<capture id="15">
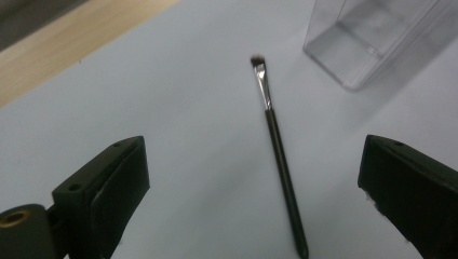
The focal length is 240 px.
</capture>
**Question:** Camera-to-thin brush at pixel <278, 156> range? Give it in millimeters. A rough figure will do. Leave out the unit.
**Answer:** 167

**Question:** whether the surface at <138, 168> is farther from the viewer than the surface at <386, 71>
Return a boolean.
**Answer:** false

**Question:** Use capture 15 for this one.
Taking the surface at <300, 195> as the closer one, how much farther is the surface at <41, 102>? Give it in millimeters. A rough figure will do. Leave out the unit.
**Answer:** 45

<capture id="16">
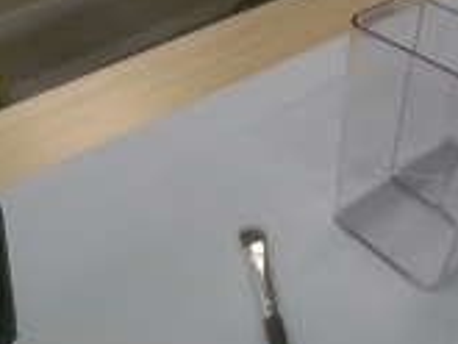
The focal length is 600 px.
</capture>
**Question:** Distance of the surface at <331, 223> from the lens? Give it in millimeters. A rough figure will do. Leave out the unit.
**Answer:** 278

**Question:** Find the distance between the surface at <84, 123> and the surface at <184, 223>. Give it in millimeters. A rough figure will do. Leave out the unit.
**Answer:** 133

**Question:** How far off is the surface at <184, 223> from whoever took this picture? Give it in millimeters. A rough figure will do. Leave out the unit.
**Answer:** 281

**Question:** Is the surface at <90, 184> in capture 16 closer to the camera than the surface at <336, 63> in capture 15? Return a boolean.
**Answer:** false

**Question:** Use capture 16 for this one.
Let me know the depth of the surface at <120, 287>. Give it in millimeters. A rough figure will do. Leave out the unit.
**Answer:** 255

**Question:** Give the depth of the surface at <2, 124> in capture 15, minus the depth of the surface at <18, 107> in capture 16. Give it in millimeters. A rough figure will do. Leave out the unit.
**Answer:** -195

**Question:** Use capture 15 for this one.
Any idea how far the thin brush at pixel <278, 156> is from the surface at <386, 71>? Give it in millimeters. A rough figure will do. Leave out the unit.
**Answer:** 111

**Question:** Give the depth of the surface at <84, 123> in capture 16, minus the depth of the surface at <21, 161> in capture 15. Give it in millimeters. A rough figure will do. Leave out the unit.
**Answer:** 194

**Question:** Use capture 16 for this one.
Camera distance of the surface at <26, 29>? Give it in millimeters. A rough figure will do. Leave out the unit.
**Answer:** 1508

